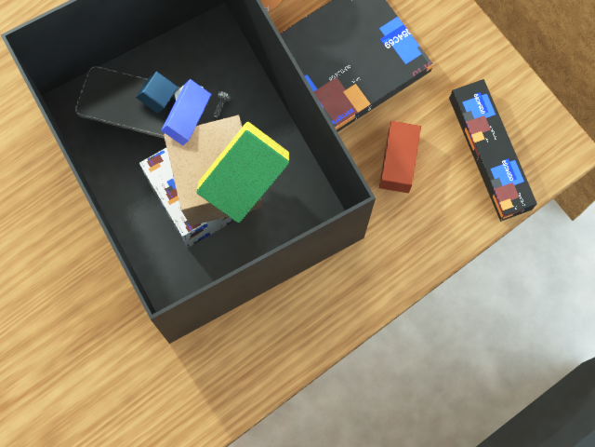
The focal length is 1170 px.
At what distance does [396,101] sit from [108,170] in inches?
16.28

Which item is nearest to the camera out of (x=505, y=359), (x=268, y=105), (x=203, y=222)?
(x=203, y=222)

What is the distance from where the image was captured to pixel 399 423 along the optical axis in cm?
236.5

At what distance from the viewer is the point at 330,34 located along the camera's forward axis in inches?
64.33

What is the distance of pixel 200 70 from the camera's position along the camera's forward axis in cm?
164.9

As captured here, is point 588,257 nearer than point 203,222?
No

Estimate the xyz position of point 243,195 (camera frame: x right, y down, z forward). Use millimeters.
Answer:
(-65, -34, 1404)

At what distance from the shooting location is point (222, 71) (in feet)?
5.410

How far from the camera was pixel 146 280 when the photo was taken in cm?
158.0

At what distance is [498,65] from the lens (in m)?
1.657

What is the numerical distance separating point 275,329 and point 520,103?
46.8 cm

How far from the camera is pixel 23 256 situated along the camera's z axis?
5.215ft

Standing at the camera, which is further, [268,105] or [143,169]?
[268,105]

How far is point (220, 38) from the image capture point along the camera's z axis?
65.36 inches

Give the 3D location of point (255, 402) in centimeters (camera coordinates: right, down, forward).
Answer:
(-5.6, 23.7, 154.7)

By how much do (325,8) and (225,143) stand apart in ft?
0.992

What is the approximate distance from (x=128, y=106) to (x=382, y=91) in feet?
1.143
